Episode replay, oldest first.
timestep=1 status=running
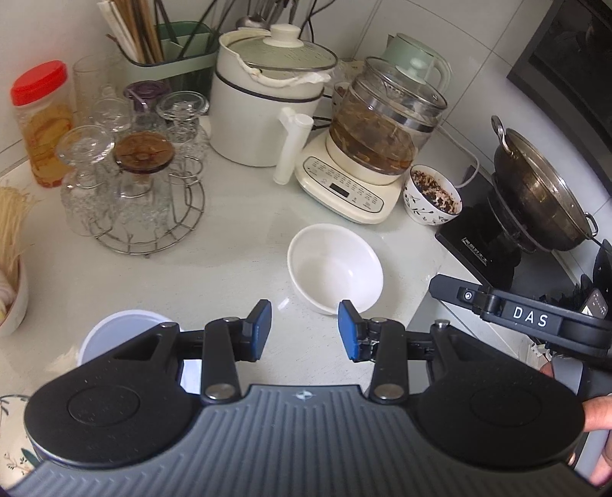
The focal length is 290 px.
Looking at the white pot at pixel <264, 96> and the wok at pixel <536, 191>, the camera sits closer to the white pot.
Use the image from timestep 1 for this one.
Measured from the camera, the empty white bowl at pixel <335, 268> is 15.2in away.
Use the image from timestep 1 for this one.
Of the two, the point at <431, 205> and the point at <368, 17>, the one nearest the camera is the point at <431, 205>.
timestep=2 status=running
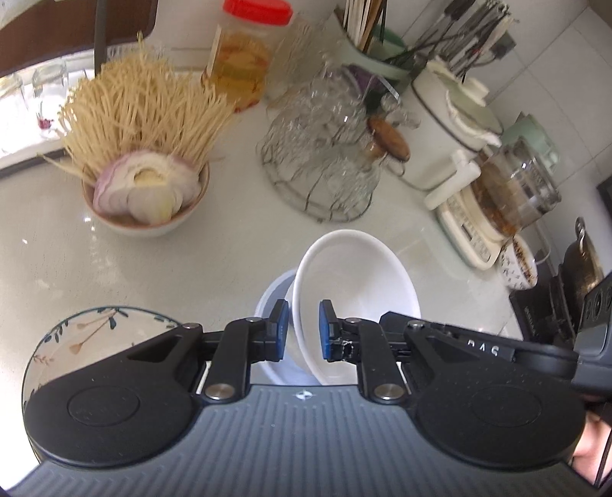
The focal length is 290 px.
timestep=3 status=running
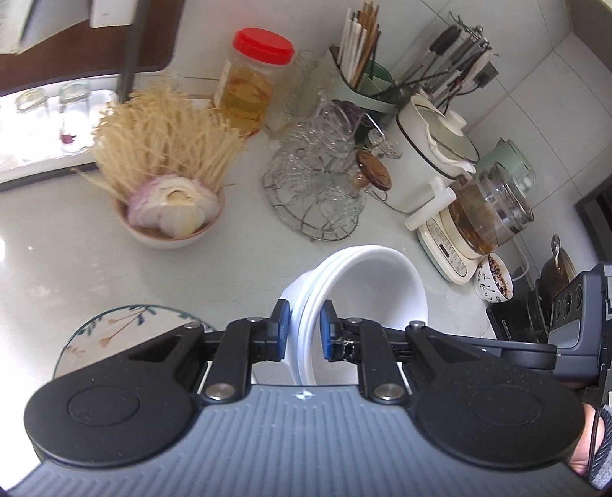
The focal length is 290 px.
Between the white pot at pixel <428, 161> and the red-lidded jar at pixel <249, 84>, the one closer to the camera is the red-lidded jar.
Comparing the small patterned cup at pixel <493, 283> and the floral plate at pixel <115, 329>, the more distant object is the small patterned cup.
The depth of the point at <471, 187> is 20.1in.
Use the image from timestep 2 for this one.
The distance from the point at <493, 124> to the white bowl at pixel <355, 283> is 14.8in.
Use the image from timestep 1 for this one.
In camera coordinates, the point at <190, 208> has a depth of 13.9in.
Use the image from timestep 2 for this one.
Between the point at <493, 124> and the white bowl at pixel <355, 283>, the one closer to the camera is the white bowl at pixel <355, 283>.
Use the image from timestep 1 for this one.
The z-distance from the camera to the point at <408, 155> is 16.5in.
